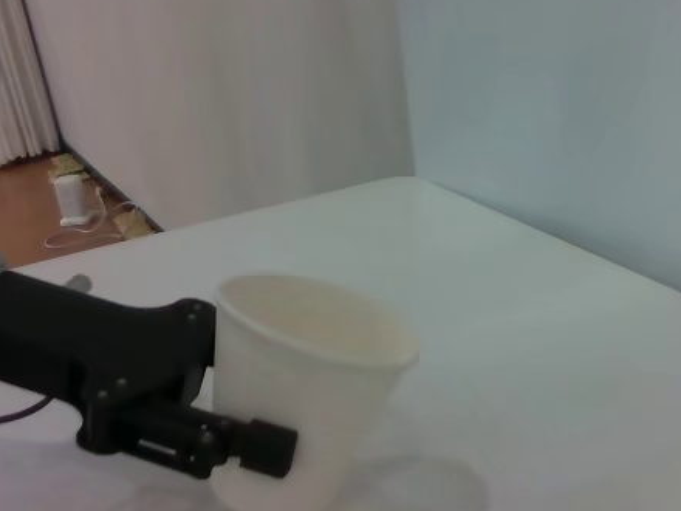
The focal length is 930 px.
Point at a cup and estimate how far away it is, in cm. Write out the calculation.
Location: (311, 355)
Endpoints: (214, 395), (384, 404)
Size in pixels = √((384 − 214)² + (404 − 395)²) = 170 px
True size ≈ 6.3 cm
Depth = focal length × true size ÷ size in pixels = 930 × 6.3 ÷ 170 = 34.5 cm
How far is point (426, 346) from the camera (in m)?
0.535
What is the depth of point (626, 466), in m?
0.419
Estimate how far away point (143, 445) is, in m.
0.339
